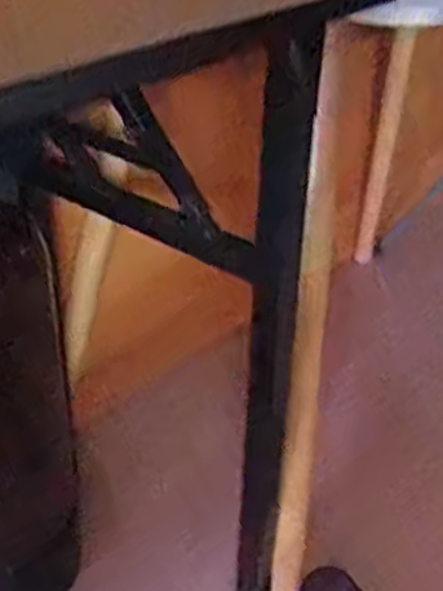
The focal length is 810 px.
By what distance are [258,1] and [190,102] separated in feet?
0.322

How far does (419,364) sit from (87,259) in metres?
0.951

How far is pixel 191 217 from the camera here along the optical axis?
74.7 centimetres

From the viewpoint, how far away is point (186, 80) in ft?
2.213

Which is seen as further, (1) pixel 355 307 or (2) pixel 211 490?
(1) pixel 355 307

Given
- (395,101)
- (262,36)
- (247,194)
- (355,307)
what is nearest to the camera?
(262,36)

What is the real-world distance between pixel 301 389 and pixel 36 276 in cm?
28.8

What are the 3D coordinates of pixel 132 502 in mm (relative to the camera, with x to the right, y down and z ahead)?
(-115, 267, 1031)

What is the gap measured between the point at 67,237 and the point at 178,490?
0.347 m

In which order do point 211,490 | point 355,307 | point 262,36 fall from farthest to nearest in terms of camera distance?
point 355,307 > point 211,490 > point 262,36

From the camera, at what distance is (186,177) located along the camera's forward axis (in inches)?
28.45

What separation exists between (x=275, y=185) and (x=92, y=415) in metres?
0.490

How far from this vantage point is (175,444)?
3.348 ft

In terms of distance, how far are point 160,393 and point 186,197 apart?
355 millimetres

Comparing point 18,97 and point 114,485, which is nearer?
point 18,97

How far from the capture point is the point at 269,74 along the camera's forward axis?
62.8 centimetres

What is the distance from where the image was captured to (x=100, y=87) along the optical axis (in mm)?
713

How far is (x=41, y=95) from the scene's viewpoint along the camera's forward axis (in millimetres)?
735

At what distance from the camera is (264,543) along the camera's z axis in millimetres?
906

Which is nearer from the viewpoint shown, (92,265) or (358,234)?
(92,265)

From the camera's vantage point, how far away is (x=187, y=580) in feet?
3.308

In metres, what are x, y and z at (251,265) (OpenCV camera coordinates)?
(0.027, -0.026, 0.738)

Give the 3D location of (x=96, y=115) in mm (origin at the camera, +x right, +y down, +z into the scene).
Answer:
(-110, -157, 729)
